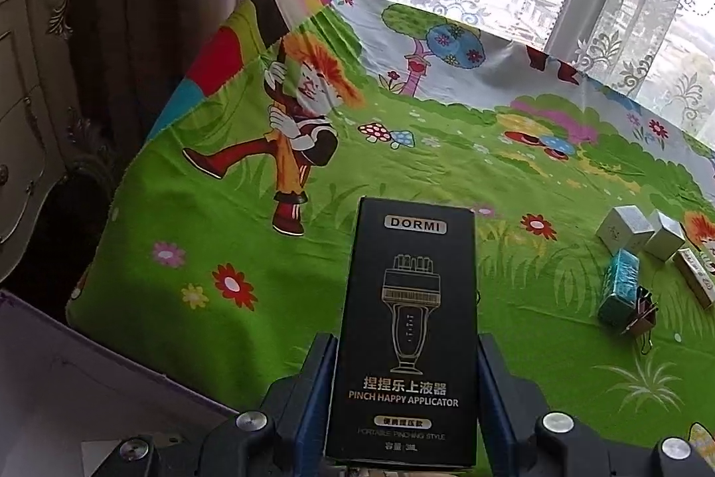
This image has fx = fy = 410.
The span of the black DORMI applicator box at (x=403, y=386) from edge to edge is 4 centimetres.
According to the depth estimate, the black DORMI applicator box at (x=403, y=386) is 10 centimetres from the camera.
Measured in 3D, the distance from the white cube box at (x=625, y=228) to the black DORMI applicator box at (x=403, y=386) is 36 centimetres.
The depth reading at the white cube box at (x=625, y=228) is 38 centimetres.
